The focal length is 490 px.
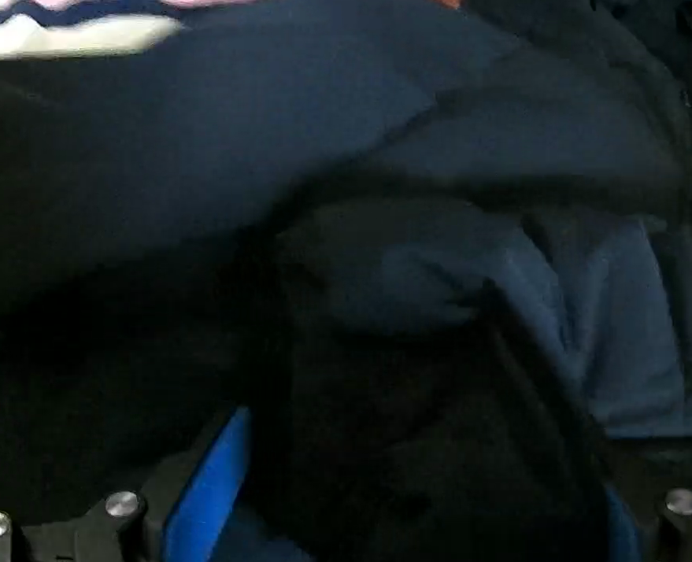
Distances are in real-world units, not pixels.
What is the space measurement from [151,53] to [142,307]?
0.09m

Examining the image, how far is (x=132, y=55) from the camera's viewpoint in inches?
5.85

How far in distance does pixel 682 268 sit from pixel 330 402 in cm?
11.1

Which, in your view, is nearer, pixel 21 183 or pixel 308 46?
pixel 21 183

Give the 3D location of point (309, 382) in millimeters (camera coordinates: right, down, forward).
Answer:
(-9, 24, 114)

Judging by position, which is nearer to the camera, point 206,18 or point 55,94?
point 55,94

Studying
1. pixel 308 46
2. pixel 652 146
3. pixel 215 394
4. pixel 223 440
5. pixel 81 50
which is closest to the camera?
pixel 223 440

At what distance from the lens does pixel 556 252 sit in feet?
0.38

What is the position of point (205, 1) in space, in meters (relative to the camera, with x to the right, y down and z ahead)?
(-0.099, -0.183, 0.274)

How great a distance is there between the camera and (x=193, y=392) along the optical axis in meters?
0.12

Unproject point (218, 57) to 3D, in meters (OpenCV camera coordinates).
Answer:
(-0.046, -0.077, 0.153)

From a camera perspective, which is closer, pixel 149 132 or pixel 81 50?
pixel 149 132

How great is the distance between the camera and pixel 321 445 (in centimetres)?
10.7

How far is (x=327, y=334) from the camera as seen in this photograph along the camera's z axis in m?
0.12

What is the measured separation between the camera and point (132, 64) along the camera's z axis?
0.476 feet

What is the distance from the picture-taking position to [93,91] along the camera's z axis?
0.13 m

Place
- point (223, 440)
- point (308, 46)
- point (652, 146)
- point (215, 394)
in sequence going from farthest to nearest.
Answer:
point (652, 146), point (308, 46), point (215, 394), point (223, 440)

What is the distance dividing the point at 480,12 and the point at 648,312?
19.5cm

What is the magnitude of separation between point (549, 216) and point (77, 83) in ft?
0.51

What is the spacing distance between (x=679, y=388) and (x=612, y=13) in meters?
0.30

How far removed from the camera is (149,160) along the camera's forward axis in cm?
13.0

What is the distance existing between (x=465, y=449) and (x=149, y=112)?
130mm

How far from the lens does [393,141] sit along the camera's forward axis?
0.16 meters
